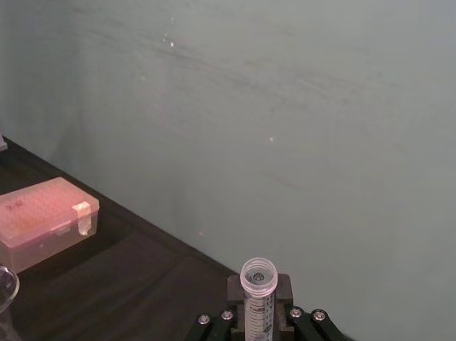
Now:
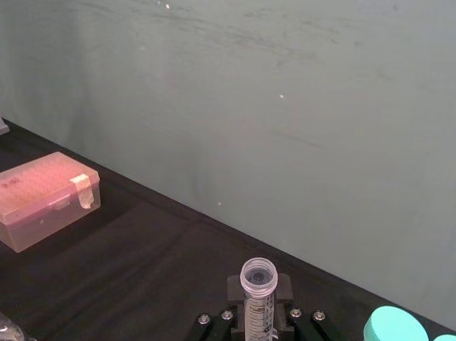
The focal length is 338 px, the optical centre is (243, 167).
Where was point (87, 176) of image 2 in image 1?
[89, 204]
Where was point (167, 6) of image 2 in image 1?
[172, 44]
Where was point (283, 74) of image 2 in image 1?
[275, 119]
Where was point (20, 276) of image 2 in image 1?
[16, 298]
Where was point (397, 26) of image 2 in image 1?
[380, 90]
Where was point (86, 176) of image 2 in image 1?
[88, 204]
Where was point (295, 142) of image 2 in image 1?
[280, 183]
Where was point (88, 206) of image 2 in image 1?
[85, 233]
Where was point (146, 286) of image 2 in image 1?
[137, 315]
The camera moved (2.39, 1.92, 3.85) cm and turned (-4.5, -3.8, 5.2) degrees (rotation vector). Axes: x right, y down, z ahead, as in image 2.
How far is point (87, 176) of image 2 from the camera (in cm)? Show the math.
In image 1: (89, 204)
Lens distortion: small
Corrected for the turn = (89, 204) rotated by (4.5, 3.8, -5.2) degrees = (119, 189)
Disparity in x = 119 - 87 = 32 px
Pixels from centre = 119 - 243 = -124 px
Depth = (focal length * move right - pixels from centre * move ahead) / disparity = (338 * 2.39 - (-124) * 3.85) / 32 = (807.82 - (-477.4)) / 32 = 1285.22 / 32 = 40.2 cm
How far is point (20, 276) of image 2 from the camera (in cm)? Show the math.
In image 1: (16, 298)
Lens distortion: small
Corrected for the turn = (16, 298) rotated by (4.5, 3.8, -5.2) degrees = (63, 281)
Disparity in x = 63 - 20 = 43 px
Pixels from centre = 63 - 243 = -180 px
Depth = (focal length * move right - pixels from centre * move ahead) / disparity = (338 * 2.39 - (-180) * 3.85) / 43 = (807.82 - (-693)) / 43 = 1500.82 / 43 = 34.9 cm
